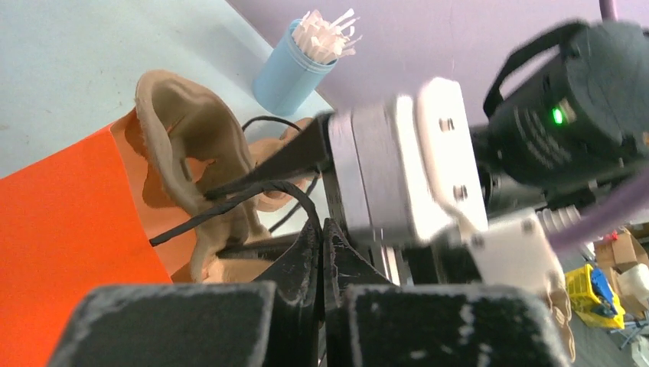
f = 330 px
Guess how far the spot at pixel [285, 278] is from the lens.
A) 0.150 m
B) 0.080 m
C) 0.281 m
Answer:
B
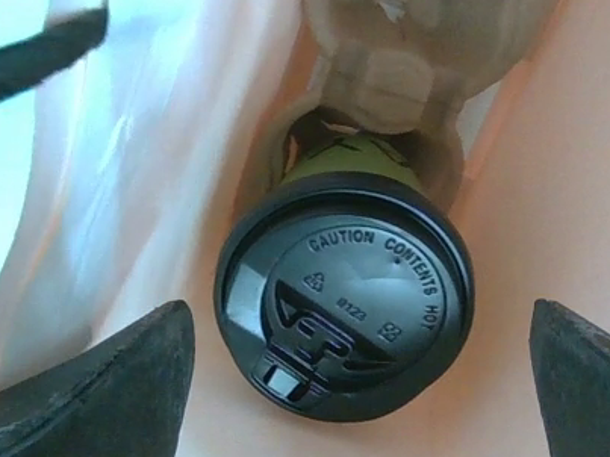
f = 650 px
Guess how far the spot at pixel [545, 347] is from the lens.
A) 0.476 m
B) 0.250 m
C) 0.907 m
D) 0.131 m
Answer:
D
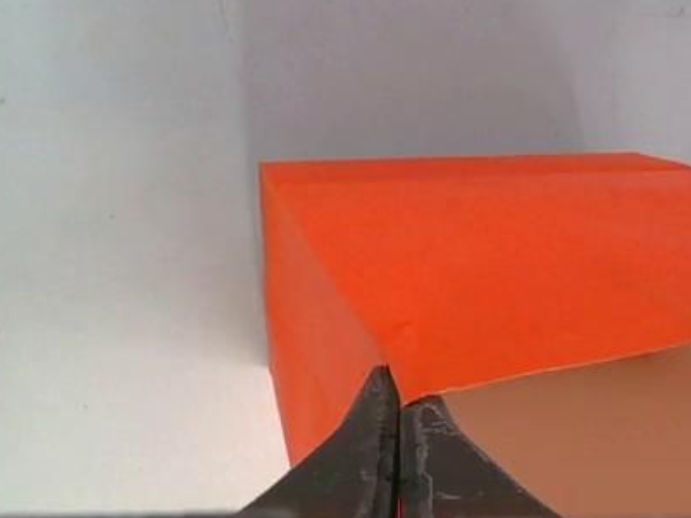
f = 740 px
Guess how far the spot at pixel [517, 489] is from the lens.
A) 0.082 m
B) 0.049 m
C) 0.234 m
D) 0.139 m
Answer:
A
